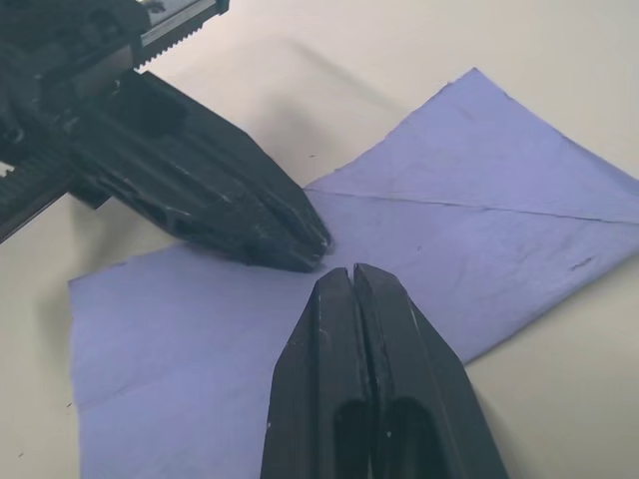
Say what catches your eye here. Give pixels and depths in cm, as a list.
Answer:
- paper (478, 190): 11.1 cm

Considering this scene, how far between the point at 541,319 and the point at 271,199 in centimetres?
7.1

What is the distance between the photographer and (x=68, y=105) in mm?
92

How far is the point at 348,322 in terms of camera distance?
70mm

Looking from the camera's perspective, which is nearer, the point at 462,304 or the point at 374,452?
the point at 374,452

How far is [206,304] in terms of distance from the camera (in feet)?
0.346

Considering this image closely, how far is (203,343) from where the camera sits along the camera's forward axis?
0.099 m

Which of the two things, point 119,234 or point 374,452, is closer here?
point 374,452

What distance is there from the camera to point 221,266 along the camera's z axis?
0.366 ft

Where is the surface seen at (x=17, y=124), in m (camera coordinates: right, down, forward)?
(-0.074, -0.028, 0.095)

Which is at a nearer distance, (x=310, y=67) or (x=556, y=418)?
(x=556, y=418)

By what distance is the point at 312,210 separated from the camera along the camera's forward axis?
0.106m

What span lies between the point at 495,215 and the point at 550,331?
0.109 feet

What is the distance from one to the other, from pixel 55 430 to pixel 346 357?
0.082 meters

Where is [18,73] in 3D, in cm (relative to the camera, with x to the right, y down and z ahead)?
(-6.7, -3.7, 8.6)

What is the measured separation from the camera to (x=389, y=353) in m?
0.062

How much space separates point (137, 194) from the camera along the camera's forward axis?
99 millimetres

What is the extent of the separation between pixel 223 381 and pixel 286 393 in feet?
0.124
